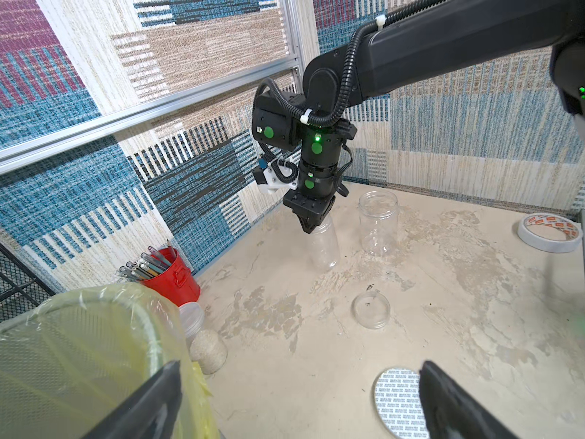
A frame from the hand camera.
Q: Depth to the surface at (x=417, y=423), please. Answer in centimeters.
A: ~32.1 centimeters
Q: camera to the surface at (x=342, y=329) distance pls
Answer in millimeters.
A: ~444 millimeters
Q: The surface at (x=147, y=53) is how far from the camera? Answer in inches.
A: ~19.8 inches
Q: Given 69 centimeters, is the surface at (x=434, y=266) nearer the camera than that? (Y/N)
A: Y
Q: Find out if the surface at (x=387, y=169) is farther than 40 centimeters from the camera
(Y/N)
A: Y
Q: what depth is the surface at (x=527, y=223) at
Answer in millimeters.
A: ~501 millimeters
